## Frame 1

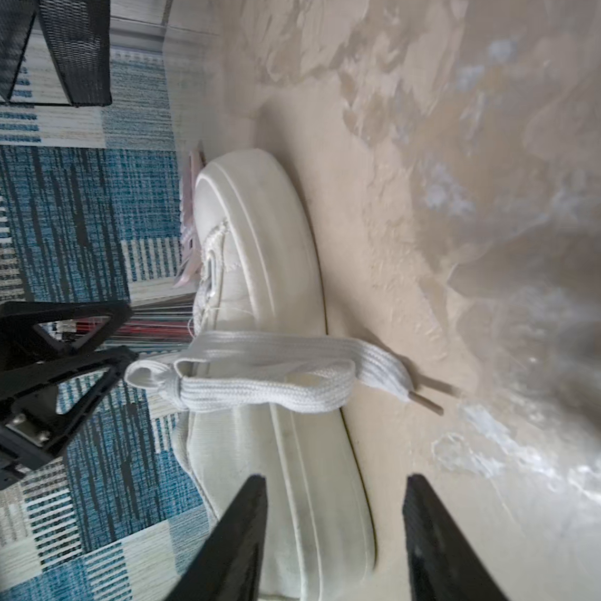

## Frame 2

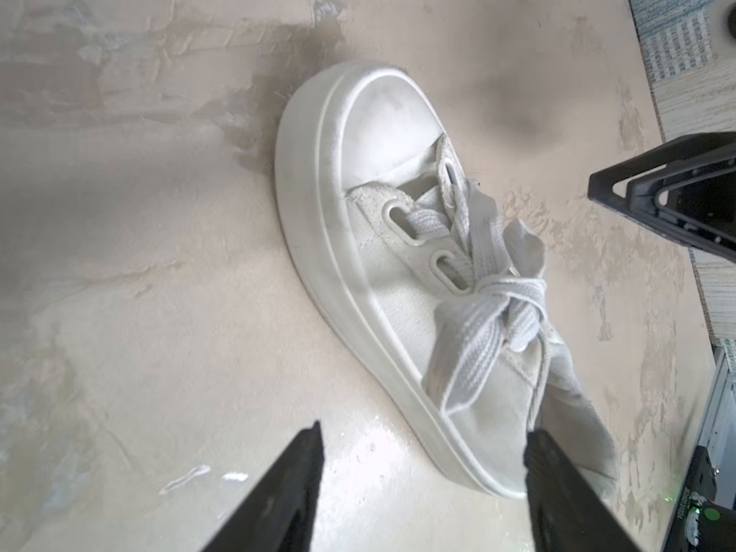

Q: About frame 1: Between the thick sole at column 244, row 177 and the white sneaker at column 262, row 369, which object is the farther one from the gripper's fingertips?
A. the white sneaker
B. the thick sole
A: B
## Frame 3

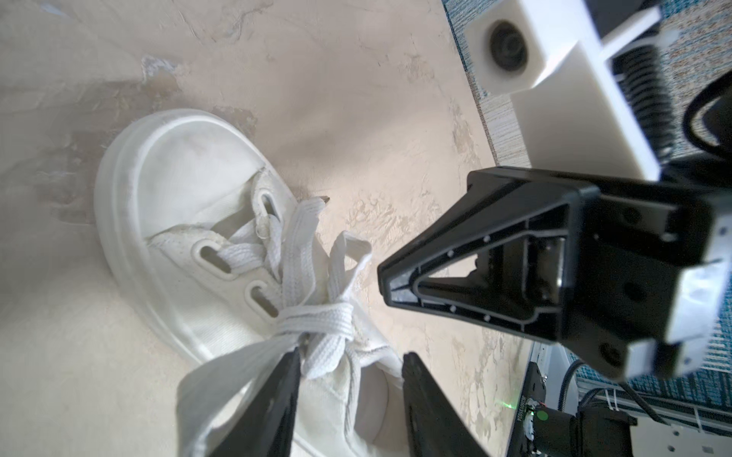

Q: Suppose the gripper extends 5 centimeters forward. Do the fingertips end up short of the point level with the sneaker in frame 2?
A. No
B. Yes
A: B
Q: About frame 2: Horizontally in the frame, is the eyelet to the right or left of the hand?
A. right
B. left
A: B
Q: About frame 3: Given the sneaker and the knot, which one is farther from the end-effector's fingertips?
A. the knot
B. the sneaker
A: B
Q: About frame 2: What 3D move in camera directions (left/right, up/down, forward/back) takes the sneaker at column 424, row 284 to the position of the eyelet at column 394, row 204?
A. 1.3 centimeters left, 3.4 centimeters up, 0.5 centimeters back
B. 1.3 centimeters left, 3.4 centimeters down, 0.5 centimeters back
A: A
